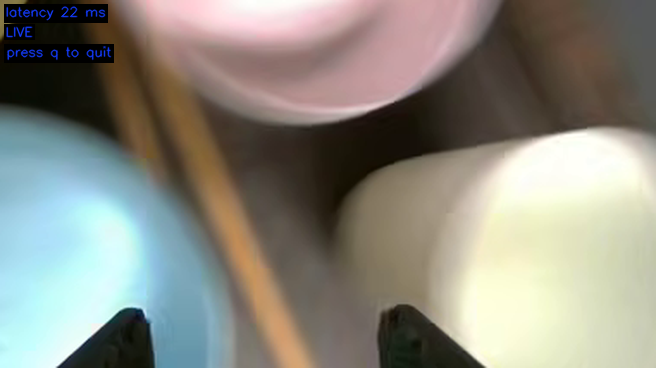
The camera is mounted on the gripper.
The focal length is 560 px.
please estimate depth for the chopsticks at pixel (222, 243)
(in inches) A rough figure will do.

8 inches

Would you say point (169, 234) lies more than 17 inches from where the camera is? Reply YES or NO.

NO

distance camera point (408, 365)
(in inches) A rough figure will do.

3 inches

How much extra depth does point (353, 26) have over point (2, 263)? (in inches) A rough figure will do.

1 inch

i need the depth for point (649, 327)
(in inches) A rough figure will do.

6 inches

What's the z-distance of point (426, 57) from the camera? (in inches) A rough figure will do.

6 inches

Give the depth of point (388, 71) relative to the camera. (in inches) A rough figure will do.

7 inches

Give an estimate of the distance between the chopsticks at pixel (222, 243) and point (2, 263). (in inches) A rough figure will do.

3 inches

